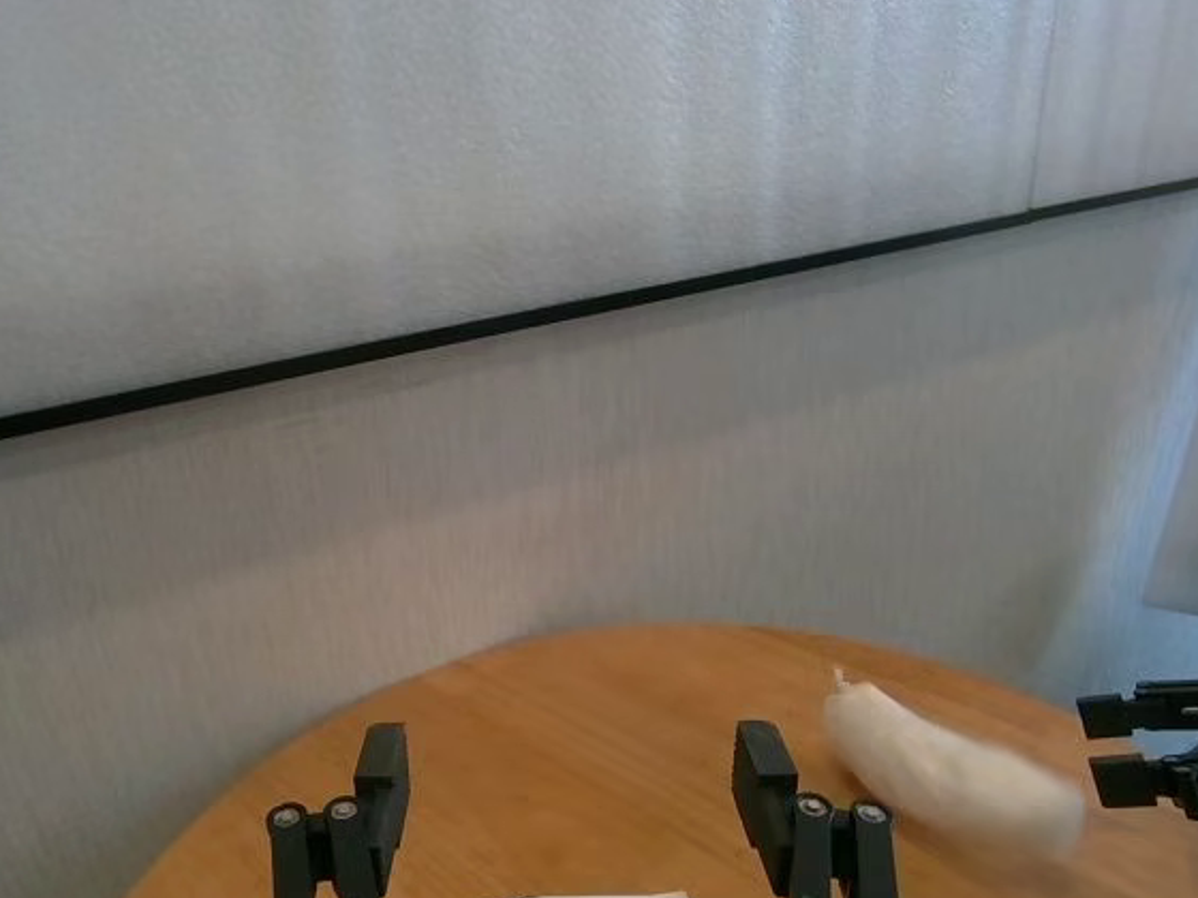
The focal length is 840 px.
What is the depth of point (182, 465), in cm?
48.8
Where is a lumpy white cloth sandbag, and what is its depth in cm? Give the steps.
Location: (972, 787)
Edge pixels: (926, 821), (966, 738)
Apparent size = sqrt((966 - 926)**2 + (821 - 738)**2) = 92 px
Real size ~ 4.8 cm
Distance = focal length * real size / apparent size = 840 * 4.8 / 92 = 43.8 cm
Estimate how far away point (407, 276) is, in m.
0.50
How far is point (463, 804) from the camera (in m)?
0.49
